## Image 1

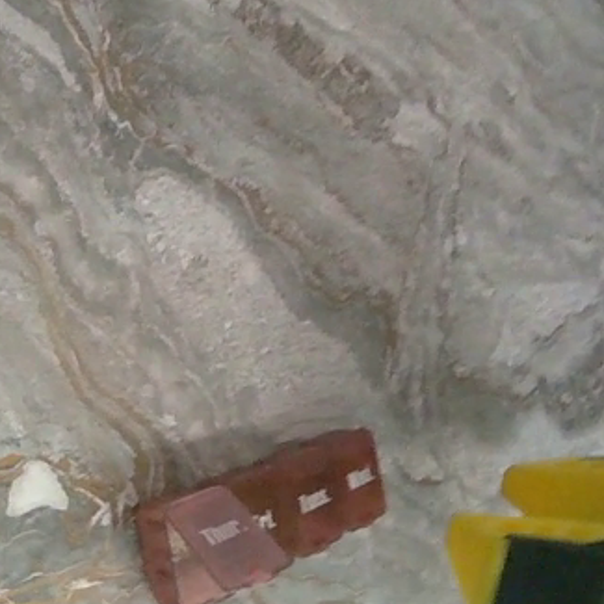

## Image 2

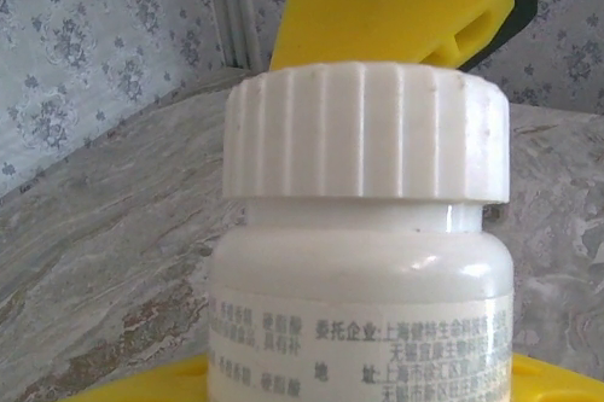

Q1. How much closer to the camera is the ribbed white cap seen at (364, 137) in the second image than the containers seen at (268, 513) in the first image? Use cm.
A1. 22.8

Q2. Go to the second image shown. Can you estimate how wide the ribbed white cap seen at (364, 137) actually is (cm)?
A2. 1.5

